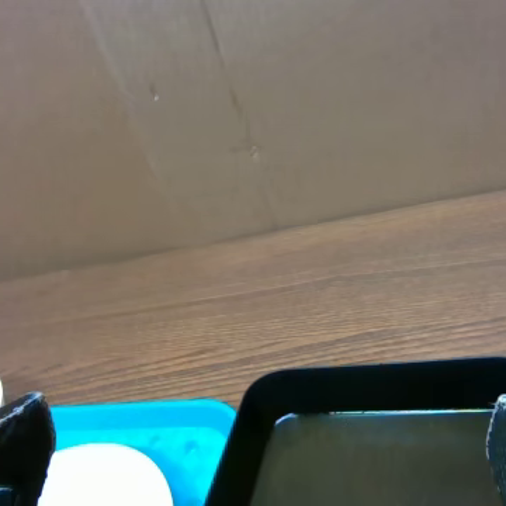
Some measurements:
Measured along the approach axis, the fingertips are short of the black tray seen at (387, 387) by 17 cm.
Relative to where the gripper currently aims, the turquoise tray seen at (146, 419) lies 10 cm left and 21 cm down.
The side offset from the fingertips to the black tray seen at (387, 387) works out to 8 cm right.
The axial distance from the jaws to the turquoise tray seen at (146, 419) is 21 cm.
